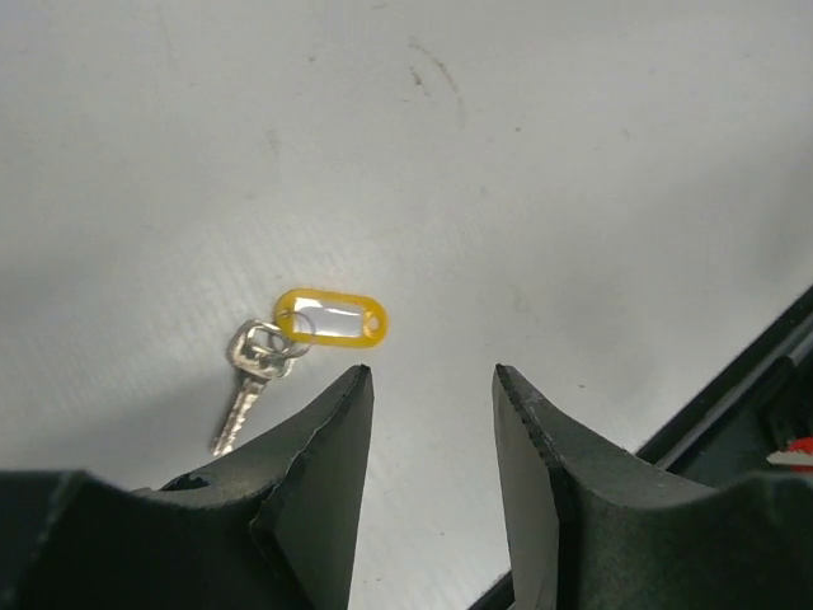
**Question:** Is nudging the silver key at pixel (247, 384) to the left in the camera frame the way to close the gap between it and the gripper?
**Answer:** No

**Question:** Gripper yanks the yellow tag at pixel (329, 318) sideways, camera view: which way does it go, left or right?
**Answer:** Right

